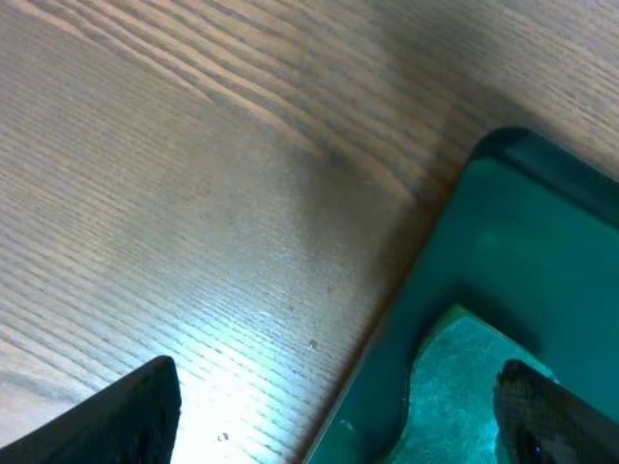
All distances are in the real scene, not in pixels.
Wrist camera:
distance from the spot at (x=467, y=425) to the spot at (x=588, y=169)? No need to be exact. 17 cm
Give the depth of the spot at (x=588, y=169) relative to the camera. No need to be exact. 24 cm
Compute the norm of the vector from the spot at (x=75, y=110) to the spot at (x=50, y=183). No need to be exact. 5 cm
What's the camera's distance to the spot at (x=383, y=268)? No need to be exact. 25 cm
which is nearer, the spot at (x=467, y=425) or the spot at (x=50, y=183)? the spot at (x=467, y=425)
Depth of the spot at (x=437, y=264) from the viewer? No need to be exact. 25 cm
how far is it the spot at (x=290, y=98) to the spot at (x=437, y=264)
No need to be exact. 13 cm
